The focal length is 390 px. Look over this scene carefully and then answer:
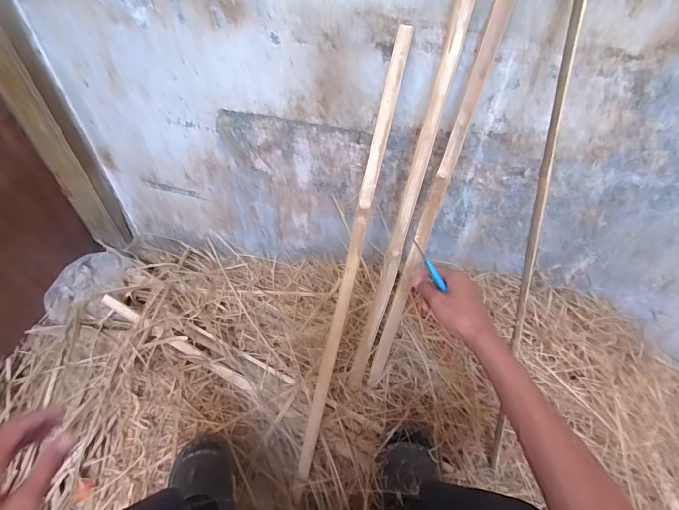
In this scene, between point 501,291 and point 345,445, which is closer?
point 345,445

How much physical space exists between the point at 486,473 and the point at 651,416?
0.342 m

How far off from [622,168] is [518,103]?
0.223m

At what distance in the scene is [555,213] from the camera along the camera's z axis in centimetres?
78.3

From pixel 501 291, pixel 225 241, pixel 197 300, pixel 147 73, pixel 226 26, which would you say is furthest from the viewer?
pixel 225 241

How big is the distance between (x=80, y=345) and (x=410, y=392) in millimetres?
856

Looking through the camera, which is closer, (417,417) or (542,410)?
(542,410)

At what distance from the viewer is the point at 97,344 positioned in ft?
3.390

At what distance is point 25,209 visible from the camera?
95.4 centimetres

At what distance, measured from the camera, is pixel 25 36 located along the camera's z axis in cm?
79.2

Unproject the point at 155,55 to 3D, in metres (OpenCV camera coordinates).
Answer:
(-0.359, -0.389, 0.761)

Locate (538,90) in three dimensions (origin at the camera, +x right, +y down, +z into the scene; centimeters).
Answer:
(32.0, -26.5, 62.8)

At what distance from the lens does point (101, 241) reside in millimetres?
1175

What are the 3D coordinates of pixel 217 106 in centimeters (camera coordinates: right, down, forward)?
(-25.3, -30.9, 81.0)

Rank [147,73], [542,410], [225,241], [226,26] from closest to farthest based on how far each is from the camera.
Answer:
[542,410], [226,26], [147,73], [225,241]

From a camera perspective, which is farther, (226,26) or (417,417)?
(417,417)

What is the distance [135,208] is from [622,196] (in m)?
1.212

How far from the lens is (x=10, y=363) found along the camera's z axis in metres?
0.973

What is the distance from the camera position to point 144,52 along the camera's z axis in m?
0.761

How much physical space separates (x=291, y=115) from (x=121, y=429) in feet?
2.655

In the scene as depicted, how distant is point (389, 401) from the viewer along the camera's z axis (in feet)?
2.822

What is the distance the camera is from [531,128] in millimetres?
676

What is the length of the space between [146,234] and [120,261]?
0.110 metres
